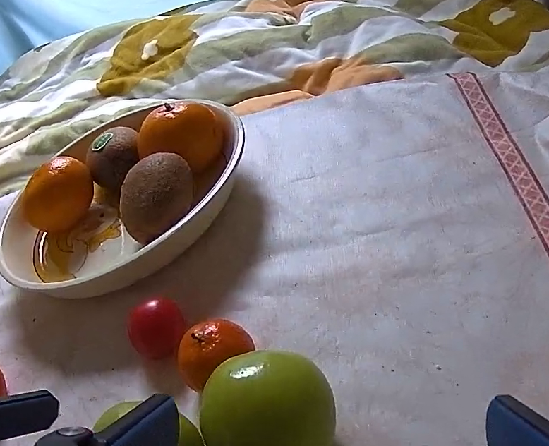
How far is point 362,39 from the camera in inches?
33.09

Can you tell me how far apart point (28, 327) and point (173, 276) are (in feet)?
0.370

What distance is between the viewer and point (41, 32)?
61.69 inches

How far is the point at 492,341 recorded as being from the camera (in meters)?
0.223

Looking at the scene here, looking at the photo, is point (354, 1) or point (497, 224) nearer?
point (497, 224)

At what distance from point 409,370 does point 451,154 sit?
6.36 inches

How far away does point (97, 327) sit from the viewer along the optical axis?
307mm

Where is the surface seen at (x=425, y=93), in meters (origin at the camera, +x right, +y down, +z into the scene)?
(0.113, -0.101, 0.385)

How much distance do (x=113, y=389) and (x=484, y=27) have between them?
2.707 ft

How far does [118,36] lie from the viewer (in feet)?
3.817

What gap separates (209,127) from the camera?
363 millimetres

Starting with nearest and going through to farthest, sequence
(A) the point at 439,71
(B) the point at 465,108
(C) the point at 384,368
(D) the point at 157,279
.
(C) the point at 384,368 → (D) the point at 157,279 → (B) the point at 465,108 → (A) the point at 439,71

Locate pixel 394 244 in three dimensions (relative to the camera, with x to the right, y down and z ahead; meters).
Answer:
(0.066, 0.011, 0.286)

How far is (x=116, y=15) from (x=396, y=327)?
5.214 ft

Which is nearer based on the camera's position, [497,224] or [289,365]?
[289,365]

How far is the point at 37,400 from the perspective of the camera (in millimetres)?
206

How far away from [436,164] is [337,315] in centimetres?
12.8

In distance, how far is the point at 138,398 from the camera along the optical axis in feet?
0.847

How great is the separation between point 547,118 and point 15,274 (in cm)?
37.1

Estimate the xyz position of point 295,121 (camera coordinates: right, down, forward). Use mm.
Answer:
(16, -80, 412)

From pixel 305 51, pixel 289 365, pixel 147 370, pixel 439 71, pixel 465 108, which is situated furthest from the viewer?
pixel 305 51

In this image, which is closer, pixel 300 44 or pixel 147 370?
pixel 147 370

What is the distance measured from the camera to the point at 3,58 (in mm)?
1616
